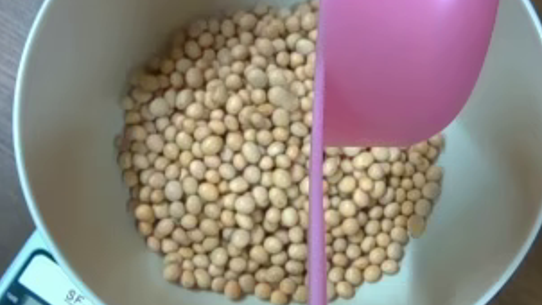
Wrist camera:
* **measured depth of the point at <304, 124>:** 228 millimeters.
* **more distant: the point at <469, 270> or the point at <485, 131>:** The point at <485, 131>.
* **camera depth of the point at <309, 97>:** 231 millimeters.
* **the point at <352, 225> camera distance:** 220 millimeters.
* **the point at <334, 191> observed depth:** 225 millimeters.
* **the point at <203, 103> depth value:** 230 millimeters.
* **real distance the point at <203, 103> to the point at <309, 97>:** 41 millimeters.
